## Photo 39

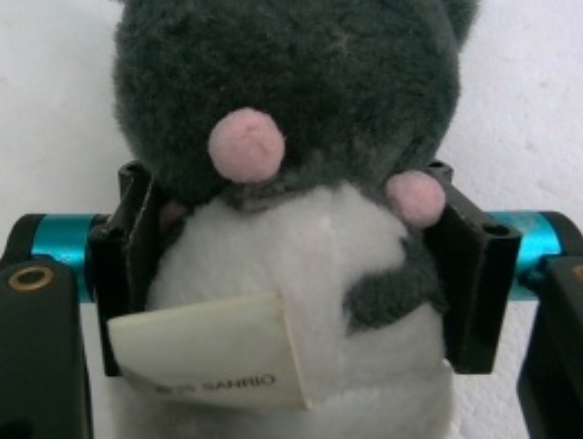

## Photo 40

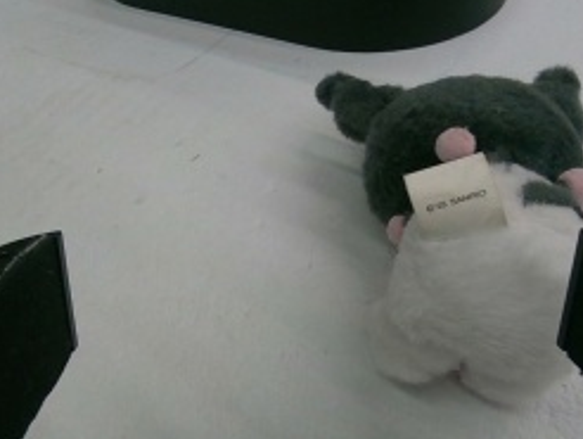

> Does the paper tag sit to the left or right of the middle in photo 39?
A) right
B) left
B
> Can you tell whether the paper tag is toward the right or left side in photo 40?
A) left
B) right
B
